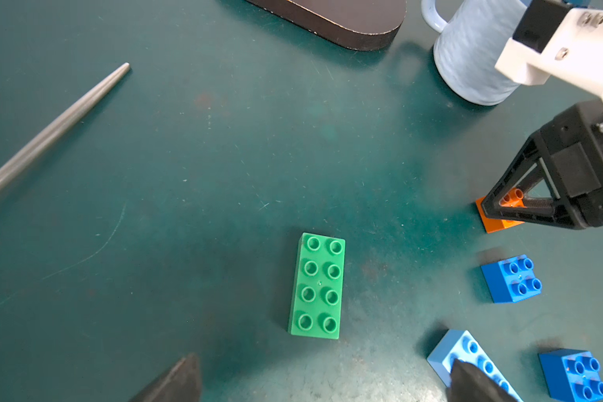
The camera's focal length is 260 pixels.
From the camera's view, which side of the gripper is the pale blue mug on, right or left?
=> Right
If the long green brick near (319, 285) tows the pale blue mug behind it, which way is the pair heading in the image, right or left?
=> Left
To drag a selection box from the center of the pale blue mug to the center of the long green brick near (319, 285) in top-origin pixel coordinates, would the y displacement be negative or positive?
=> Positive
